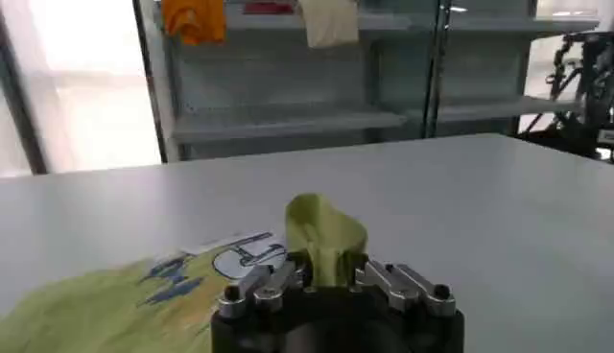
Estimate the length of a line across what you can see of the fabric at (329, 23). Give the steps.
Actual span ≈ 18.8 cm
Edge pixels: (305, 23), (357, 23)
Apparent span = 357 - 305 = 52 px
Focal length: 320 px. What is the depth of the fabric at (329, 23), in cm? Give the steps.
Depth = focal length × actual span / apparent span = 320 × 18.8 / 52 = 115.7 cm
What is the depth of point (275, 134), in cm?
116.5
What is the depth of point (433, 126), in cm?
122.0
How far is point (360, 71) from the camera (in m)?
1.55
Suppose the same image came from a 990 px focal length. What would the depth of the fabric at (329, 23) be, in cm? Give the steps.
Depth = focal length × actual span / apparent span = 990 × 18.8 / 52 = 357.9 cm
